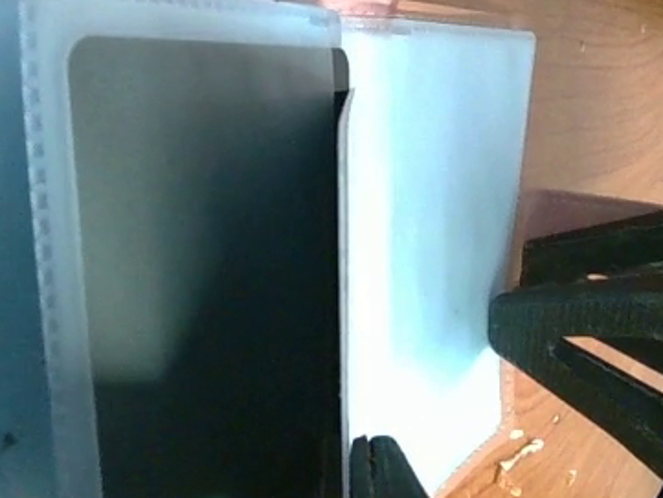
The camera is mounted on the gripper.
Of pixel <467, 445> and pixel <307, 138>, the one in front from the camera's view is pixel <307, 138>.
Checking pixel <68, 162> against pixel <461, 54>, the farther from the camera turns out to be pixel <461, 54>.
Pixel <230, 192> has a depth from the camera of 8cm.
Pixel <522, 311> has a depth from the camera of 16cm.
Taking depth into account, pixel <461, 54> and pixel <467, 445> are 9cm apart.
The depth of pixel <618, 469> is 29cm.
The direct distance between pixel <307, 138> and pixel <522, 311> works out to 9cm.
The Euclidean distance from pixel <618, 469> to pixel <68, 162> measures 28cm.
